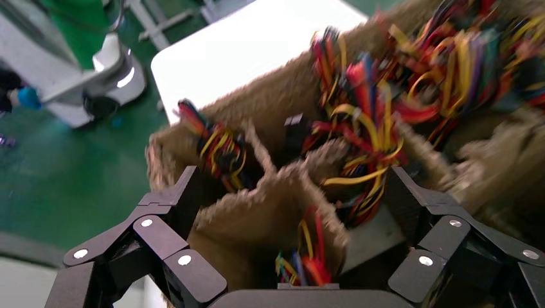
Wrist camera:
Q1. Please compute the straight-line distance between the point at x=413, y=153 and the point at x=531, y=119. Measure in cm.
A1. 8.0

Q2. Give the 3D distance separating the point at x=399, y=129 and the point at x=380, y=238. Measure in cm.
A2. 13.1

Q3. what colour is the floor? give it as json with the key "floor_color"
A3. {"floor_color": "green"}

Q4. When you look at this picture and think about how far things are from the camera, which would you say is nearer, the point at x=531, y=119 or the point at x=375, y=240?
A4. point at x=531, y=119

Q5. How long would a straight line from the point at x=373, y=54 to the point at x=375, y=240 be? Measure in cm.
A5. 19.4

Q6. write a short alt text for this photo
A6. A black two-fingered gripper hovers over a worn cardboard box with compartments full of colourful wires.

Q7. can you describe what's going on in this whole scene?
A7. a gripper's two black jaws reach in from the bottom of the frame, over rough-edged cardboard compartments holding bundles of multicoloured wires. behind them is a white flat surface, and a green floor shows at the upper left. some blurry white and metallic equipment stands on that side too.

